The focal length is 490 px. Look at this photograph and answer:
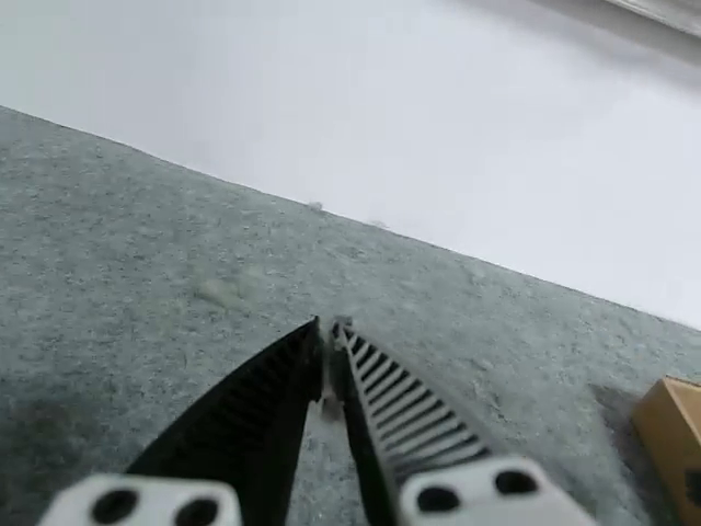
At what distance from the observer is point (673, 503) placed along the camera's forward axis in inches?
13.29

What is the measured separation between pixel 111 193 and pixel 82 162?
5.7cm

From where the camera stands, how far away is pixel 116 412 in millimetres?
272

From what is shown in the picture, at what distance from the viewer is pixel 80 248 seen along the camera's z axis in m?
0.37

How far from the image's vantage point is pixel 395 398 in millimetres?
102

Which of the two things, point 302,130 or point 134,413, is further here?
point 302,130

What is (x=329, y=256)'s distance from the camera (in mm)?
480

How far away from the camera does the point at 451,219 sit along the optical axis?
0.55 meters

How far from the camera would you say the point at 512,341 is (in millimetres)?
458

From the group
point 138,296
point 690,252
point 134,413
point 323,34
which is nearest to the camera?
point 134,413

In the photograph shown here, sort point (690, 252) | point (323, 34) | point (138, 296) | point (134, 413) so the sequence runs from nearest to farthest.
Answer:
point (134, 413) → point (138, 296) → point (323, 34) → point (690, 252)

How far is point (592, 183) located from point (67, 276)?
483 mm

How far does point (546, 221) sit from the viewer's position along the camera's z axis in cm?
53.8

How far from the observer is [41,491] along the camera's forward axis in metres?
0.23

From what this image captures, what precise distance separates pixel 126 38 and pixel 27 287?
26.4 cm

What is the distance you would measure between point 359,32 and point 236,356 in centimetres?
30.4

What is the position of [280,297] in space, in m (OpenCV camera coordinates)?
(-0.056, 0.026, 0.405)

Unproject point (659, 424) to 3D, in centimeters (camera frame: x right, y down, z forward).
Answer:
(23.3, 11.9, 37.2)

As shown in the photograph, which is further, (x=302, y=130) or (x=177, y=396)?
(x=302, y=130)

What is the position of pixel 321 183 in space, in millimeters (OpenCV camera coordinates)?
(-30, -89, 533)

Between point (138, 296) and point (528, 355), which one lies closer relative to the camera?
point (138, 296)

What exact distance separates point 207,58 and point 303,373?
0.43 metres

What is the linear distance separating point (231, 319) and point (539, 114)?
34.4cm
